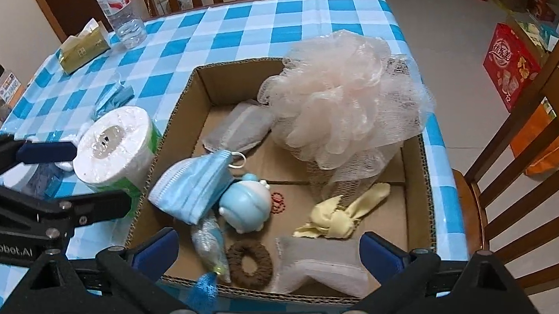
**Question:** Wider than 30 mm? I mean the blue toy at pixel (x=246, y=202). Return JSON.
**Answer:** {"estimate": true}

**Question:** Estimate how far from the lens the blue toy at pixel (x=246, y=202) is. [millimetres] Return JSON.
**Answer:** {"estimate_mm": 260}

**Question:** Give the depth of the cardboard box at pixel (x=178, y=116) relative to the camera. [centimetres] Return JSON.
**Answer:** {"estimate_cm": 31.6}

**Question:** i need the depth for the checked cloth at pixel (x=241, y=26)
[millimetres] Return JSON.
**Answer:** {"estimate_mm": 535}

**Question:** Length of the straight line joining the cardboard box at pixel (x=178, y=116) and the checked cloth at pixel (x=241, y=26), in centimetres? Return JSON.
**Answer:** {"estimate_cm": 31.6}

